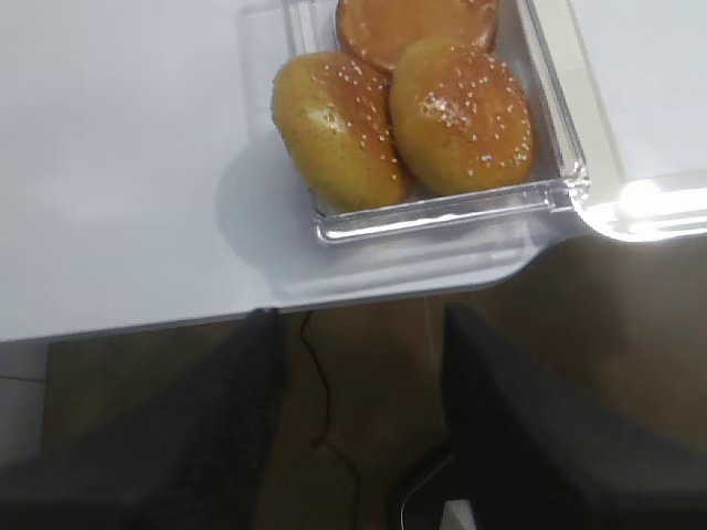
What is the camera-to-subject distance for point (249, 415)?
9.3cm

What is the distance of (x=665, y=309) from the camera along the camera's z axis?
3.818 feet

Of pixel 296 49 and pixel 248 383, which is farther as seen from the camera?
pixel 296 49

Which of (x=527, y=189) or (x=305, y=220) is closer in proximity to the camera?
(x=527, y=189)

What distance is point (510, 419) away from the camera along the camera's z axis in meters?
0.075

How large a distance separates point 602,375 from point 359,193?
41.70 inches

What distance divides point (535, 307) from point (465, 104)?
3.286 ft

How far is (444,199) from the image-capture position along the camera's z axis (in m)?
0.257

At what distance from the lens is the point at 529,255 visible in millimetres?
302

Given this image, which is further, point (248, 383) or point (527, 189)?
point (527, 189)

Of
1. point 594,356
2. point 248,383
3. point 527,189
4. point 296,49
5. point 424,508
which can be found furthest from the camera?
point 594,356

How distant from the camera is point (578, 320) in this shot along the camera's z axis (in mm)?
1167

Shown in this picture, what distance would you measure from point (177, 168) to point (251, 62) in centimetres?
8.5

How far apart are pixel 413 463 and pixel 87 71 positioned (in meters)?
0.971

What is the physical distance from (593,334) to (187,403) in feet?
3.989

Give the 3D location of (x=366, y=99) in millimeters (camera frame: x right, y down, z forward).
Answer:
(5, -67, 259)

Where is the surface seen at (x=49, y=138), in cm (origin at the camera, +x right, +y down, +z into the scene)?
(-19.1, -6.3, 34.1)

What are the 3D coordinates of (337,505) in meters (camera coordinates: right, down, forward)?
(-0.034, 0.528, 1.085)

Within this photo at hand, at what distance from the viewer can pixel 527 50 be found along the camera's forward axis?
310 mm

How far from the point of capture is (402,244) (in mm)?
306

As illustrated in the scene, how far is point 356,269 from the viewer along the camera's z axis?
0.303 meters

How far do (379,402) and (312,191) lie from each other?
941mm

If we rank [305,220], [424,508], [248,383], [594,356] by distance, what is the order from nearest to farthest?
[248,383] → [305,220] → [424,508] → [594,356]
